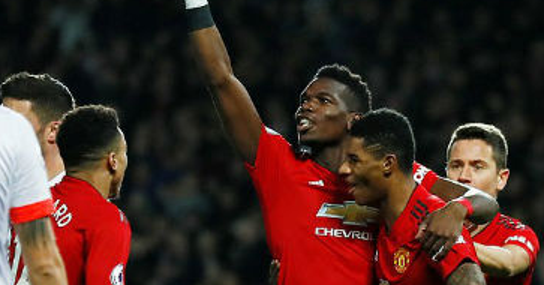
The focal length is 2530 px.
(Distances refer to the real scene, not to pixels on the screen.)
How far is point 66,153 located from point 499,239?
200cm

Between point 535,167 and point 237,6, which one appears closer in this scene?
point 535,167

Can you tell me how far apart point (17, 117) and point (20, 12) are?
2607 cm

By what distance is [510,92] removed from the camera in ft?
97.4

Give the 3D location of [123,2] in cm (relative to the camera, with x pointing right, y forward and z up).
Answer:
(-202, 3446, 191)

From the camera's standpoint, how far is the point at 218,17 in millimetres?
32908

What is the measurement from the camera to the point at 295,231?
36.4 ft

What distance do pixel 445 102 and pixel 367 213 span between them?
1804 centimetres

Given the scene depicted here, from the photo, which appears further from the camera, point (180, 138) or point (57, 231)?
point (180, 138)

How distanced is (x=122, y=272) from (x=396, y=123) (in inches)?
53.6

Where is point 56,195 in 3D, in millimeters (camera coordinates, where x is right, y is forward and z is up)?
(-942, 11030, -232)

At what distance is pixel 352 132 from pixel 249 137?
2.55ft

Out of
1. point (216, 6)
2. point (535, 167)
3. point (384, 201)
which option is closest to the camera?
point (384, 201)

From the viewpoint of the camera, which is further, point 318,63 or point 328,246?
point 318,63

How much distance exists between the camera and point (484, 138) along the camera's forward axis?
12.2m

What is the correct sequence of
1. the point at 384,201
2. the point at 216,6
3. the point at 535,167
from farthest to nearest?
the point at 216,6, the point at 535,167, the point at 384,201

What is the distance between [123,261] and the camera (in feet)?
35.6

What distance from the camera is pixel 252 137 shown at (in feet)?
36.8

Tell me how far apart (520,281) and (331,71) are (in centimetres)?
128

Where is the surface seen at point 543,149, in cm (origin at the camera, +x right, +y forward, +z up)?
(294, 2758, -7)

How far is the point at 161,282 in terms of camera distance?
991 inches

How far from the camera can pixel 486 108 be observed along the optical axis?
28984 mm

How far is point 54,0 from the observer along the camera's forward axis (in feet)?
114
